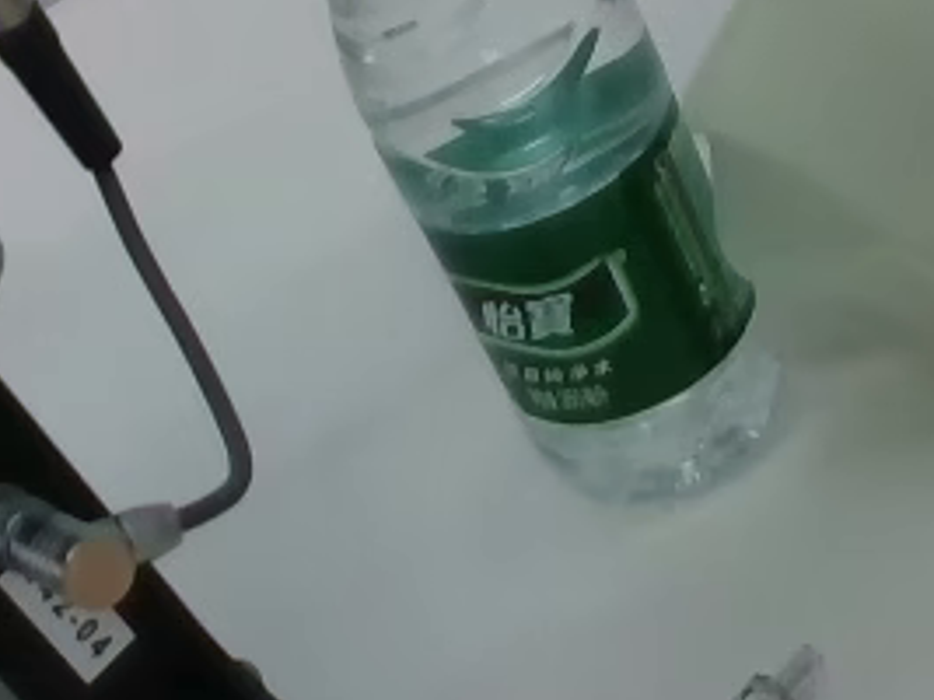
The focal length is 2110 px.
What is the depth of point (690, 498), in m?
0.464
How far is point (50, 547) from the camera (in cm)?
26.3
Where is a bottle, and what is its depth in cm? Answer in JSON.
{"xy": [501, 71], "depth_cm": 39.8}
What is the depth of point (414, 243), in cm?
58.7
